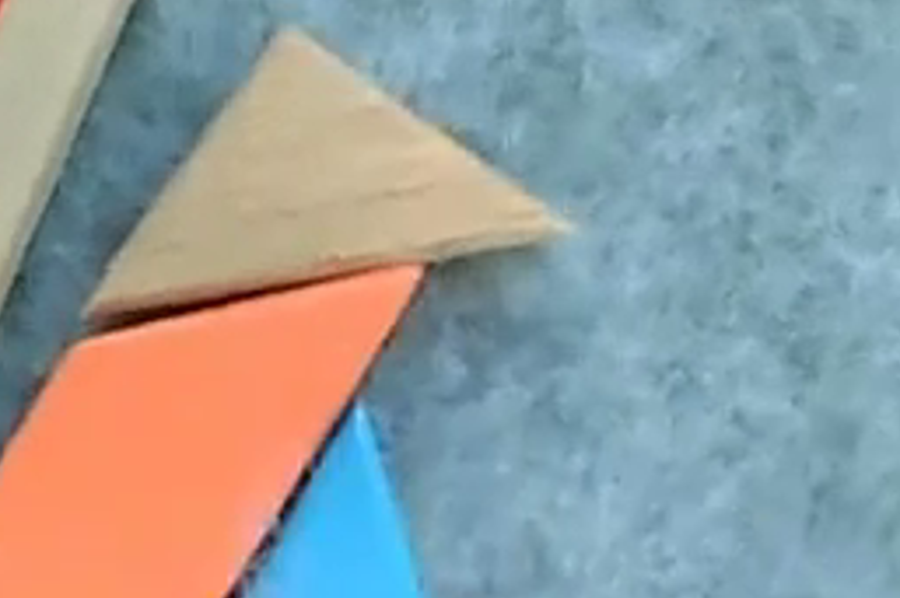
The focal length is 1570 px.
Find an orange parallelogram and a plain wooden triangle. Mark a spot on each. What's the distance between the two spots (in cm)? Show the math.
Orange parallelogram: at (113, 505), depth ≈ 14.8 cm
Plain wooden triangle: at (302, 187), depth ≈ 14.8 cm
Offset in the image plane ≈ 3.5 cm
Depth offset = 14.8 − 14.8 = 0.0 cm
Distance = √(offset in the image plane² + depth offset²) = √(3.5² + 0.0²) = 3.5 cm
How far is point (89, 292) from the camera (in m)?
0.157
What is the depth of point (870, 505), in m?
0.161
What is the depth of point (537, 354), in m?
0.158
